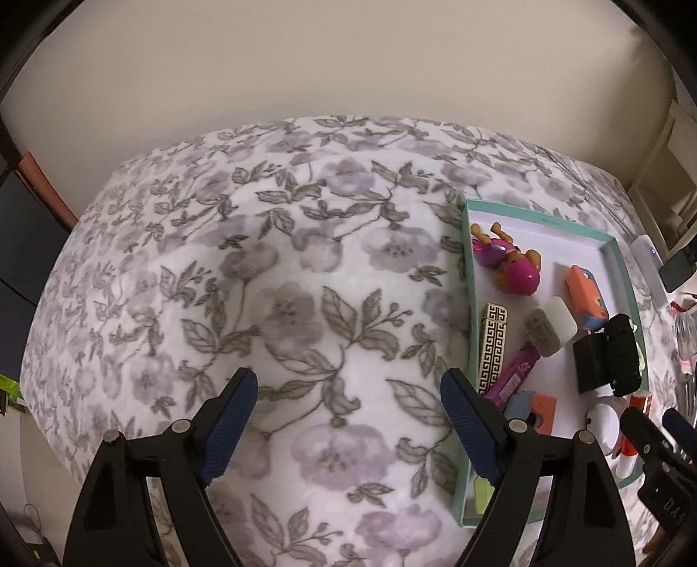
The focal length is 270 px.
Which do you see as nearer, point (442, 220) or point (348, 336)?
point (348, 336)

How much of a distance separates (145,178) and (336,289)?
0.515 meters

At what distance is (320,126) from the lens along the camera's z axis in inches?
15.70

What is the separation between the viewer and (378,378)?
20.3 centimetres

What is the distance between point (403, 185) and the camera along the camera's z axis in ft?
0.996

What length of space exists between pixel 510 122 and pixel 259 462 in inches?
23.86

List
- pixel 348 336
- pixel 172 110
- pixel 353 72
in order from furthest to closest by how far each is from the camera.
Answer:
pixel 172 110
pixel 353 72
pixel 348 336

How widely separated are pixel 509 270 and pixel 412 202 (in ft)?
0.442

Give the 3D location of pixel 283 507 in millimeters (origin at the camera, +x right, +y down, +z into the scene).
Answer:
(-52, 177, 154)

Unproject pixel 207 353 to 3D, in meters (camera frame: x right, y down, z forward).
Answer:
(-0.135, 0.065, 0.225)

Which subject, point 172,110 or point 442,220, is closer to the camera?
point 442,220

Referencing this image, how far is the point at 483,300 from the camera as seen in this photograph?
0.223 metres

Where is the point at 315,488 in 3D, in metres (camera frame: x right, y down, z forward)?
(-0.026, 0.158, 0.162)

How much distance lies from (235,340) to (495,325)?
229mm

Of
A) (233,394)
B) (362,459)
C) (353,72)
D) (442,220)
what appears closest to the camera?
(233,394)

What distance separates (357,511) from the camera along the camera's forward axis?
150mm

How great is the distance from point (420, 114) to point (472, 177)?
0.627ft

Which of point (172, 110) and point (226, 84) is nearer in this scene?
point (226, 84)

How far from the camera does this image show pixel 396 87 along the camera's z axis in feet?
1.207

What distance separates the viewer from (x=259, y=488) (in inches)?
6.39

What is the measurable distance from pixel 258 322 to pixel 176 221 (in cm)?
22.9

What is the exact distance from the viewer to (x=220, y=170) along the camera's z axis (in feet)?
1.219

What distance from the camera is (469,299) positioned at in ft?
0.718
